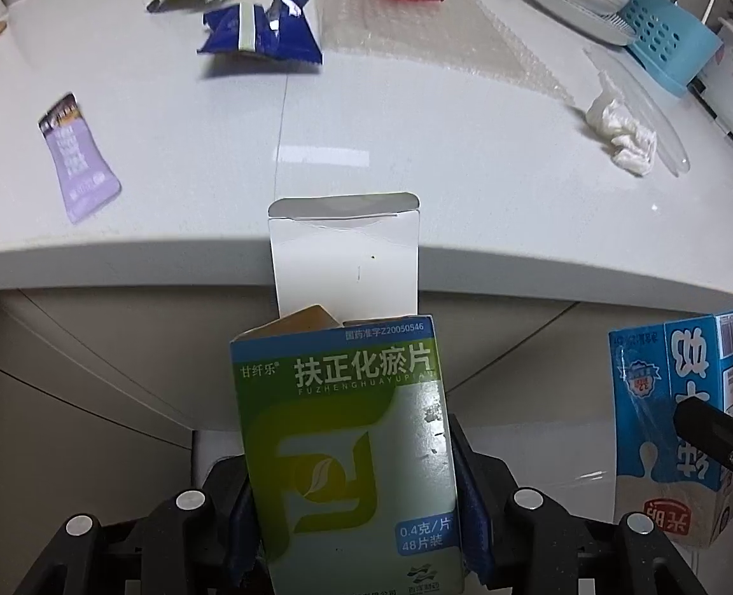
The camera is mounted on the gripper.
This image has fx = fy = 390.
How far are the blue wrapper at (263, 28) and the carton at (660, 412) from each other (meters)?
0.283 m
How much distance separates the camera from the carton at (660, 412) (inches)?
5.4 in
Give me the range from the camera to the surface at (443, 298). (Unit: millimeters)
243 mm
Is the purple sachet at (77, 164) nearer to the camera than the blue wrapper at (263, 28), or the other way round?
the purple sachet
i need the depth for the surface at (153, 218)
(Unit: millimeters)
141 mm
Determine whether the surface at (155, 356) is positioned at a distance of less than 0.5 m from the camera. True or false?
true
